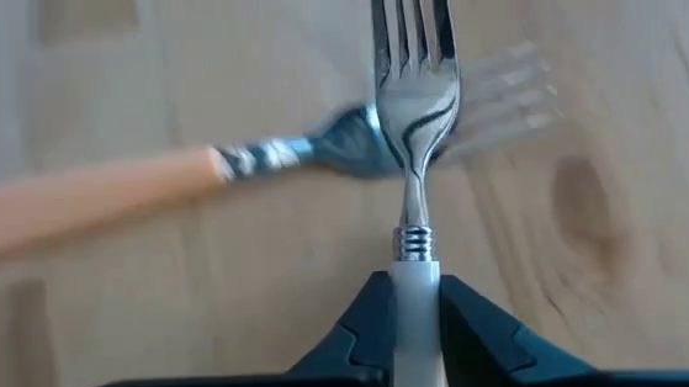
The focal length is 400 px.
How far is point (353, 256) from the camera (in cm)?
10.8
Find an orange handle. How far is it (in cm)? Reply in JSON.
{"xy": [43, 207], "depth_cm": 10.0}
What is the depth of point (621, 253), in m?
0.111
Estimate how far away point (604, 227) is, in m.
0.111
